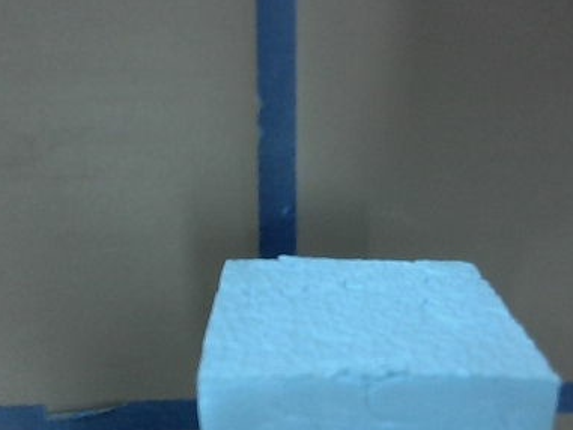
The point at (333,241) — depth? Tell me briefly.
It's roughly 18.3 centimeters from the lens.
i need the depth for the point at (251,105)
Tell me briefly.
17.4 centimeters, roughly.
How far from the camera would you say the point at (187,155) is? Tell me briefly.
Looks like 17.6 centimeters.
